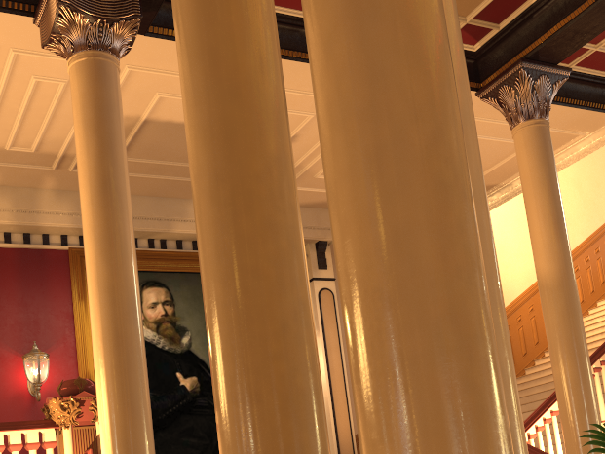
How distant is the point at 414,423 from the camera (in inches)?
70.0

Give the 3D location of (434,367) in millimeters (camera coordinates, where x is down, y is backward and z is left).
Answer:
(302, -1806, -289)

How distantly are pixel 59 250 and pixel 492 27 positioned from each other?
584 centimetres

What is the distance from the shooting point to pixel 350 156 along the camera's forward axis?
2.02m

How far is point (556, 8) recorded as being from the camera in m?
7.97

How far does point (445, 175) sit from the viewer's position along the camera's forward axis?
198cm

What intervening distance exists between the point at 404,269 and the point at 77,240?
31.8ft

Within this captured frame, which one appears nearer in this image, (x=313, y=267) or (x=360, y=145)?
(x=360, y=145)

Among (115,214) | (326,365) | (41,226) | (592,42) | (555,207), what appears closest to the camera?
(115,214)

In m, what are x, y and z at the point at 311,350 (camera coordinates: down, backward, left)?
(0.39, -2.65, -0.03)

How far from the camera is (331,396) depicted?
11825 millimetres

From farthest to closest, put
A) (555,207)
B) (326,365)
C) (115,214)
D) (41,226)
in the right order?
(326,365), (41,226), (555,207), (115,214)

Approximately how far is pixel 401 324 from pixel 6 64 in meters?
7.07

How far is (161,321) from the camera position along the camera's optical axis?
11.1 m

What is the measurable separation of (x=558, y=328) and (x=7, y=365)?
6348 millimetres

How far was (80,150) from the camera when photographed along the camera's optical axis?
6.16m

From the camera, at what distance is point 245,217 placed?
2701mm

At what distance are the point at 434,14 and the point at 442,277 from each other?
2.17 feet

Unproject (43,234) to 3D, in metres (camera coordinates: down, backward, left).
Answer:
(0.11, -10.86, 3.25)

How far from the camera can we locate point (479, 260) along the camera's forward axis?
6.48ft

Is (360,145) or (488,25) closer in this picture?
(360,145)

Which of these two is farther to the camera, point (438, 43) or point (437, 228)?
point (438, 43)

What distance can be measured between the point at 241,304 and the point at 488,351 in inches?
37.7
